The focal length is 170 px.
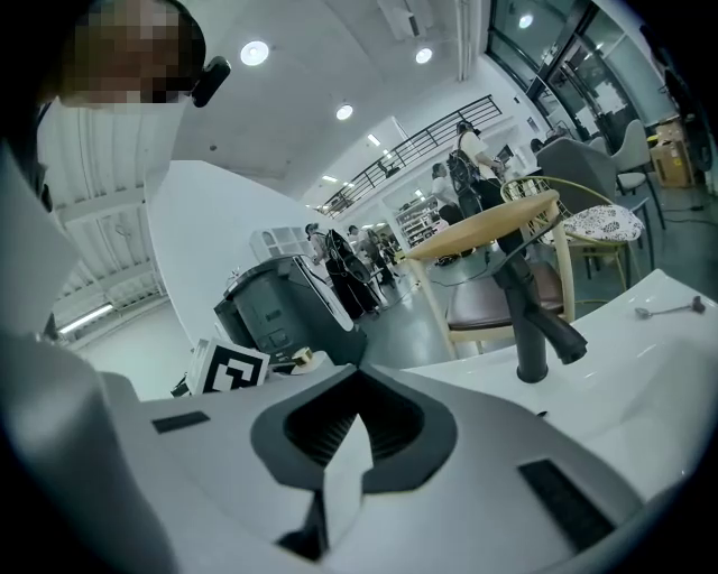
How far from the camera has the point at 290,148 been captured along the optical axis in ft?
14.345

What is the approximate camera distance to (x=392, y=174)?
191.87 inches

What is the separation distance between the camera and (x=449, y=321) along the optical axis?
1.626 ft

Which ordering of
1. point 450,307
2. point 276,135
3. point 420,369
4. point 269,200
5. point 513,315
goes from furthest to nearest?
point 276,135, point 269,200, point 450,307, point 420,369, point 513,315

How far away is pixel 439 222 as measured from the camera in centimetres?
498.3

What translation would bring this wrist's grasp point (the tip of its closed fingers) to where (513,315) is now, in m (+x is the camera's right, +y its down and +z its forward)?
(0.182, -0.016, 0.046)

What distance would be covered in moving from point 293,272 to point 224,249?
1.676 metres

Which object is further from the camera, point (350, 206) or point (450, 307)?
point (350, 206)

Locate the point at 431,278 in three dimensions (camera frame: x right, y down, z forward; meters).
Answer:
(1.067, -0.070, 2.398)

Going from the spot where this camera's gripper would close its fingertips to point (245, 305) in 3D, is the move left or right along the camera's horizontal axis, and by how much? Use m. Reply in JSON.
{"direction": "left", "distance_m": 0.805}

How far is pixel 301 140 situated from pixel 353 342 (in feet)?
19.922

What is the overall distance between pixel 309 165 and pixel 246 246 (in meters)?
4.793

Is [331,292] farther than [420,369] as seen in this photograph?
Yes

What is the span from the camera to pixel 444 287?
187.6 cm

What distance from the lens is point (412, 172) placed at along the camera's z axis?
178.90 inches

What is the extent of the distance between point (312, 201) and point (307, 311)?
258.38 inches

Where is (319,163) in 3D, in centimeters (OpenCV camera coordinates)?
(-145.9, -437.7, 532.5)

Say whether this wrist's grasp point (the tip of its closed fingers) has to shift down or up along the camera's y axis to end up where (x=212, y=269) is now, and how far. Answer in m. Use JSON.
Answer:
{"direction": "up", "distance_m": 0.226}

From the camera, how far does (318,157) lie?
5086 mm

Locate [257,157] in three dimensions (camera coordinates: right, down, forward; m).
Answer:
(-3.162, -3.914, 4.074)

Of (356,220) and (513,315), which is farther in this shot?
(356,220)

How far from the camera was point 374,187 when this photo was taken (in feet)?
16.749

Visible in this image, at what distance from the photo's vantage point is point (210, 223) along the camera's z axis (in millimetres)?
1869

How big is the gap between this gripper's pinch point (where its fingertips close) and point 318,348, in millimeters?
1062

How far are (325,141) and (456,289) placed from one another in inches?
251.11

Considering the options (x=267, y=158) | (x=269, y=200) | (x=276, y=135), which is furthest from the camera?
(x=267, y=158)

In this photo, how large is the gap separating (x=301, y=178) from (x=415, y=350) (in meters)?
6.959
